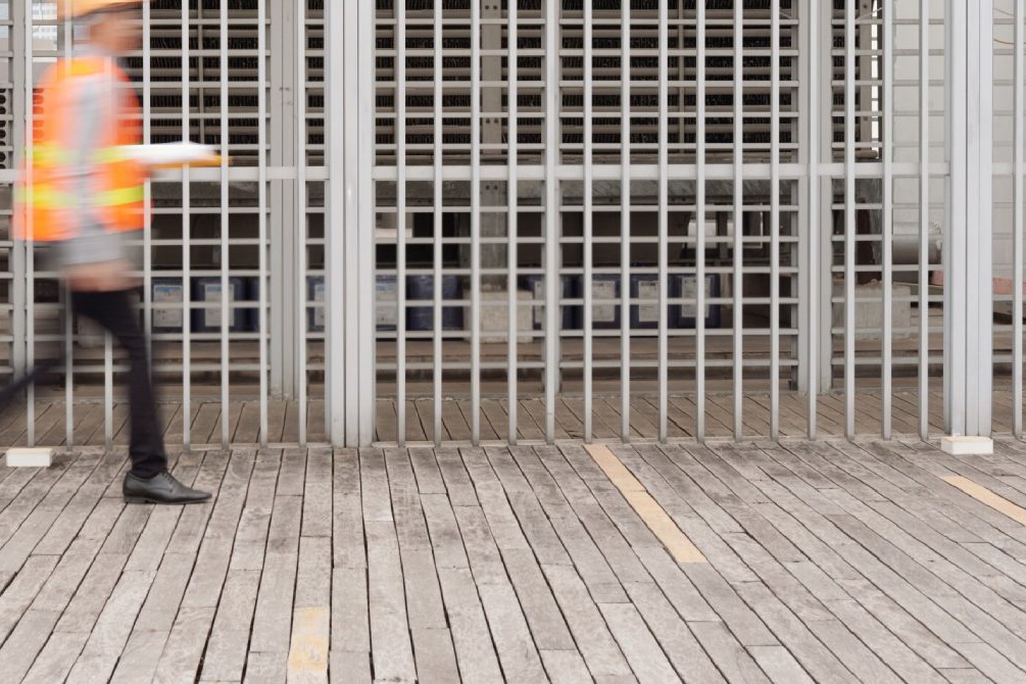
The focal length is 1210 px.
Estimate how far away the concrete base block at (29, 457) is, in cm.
634.0
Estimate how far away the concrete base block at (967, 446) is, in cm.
656.6
